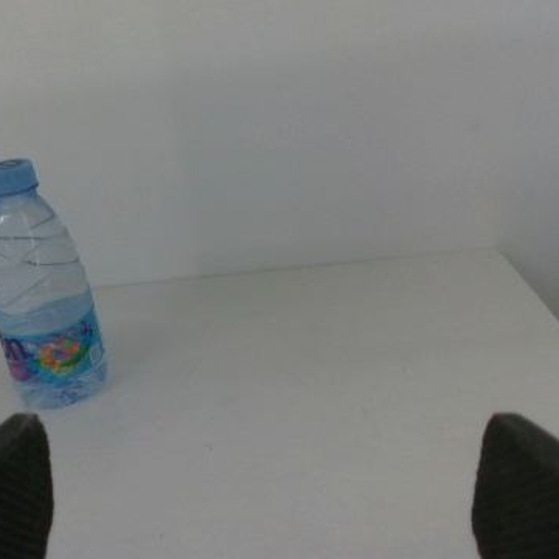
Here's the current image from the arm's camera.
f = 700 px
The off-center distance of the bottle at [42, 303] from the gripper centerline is 12.5 centimetres left.
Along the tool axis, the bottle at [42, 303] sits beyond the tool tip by 31.2 centimetres.
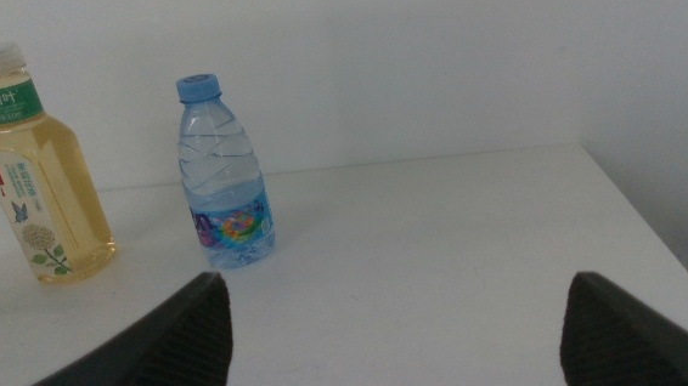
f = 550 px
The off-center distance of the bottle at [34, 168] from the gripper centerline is 27.6 centimetres left.
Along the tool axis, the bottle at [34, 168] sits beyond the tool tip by 31.5 centimetres.
